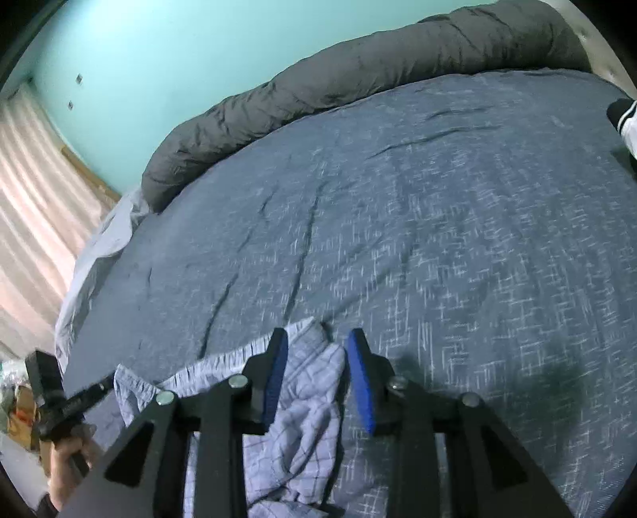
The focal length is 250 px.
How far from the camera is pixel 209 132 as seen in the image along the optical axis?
0.682m

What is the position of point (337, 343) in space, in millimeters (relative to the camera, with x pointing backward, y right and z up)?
(-183, 15, -53)

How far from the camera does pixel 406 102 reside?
0.397 metres

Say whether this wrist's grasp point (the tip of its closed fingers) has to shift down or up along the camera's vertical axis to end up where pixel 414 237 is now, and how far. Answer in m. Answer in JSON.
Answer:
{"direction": "up", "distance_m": 0.069}

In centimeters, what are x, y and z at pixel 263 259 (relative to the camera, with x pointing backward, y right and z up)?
(-29.2, -6.6, 1.8)

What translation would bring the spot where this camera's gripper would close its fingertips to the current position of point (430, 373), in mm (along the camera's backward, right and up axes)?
(-8, 71, -27)

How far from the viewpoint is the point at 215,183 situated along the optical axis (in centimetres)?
62.1

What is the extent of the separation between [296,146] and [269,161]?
0.070 m

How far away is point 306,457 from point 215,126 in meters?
0.900

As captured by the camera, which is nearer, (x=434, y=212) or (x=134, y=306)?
(x=434, y=212)

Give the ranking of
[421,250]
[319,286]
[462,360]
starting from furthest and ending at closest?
[319,286], [421,250], [462,360]

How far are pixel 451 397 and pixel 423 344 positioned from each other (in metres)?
0.042

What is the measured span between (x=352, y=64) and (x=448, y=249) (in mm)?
613

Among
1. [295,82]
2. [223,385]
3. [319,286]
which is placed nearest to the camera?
[223,385]

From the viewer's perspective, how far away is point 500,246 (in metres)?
0.156

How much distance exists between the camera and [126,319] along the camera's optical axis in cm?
42.6

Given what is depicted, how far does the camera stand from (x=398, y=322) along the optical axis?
17.0 centimetres

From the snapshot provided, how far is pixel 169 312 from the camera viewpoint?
337 mm

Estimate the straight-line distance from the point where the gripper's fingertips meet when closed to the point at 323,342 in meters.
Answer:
0.061

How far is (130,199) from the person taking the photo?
102.2 centimetres

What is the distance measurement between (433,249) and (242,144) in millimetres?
725

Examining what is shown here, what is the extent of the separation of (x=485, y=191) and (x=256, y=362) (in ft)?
0.796

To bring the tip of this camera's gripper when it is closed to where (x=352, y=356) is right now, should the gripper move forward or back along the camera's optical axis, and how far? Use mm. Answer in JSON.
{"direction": "back", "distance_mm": 25}

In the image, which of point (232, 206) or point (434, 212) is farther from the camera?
point (232, 206)

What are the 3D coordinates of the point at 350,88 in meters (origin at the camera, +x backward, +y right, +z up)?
(-0.507, 0.085, 0.490)

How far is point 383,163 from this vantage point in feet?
0.973

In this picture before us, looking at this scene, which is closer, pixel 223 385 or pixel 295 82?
pixel 223 385
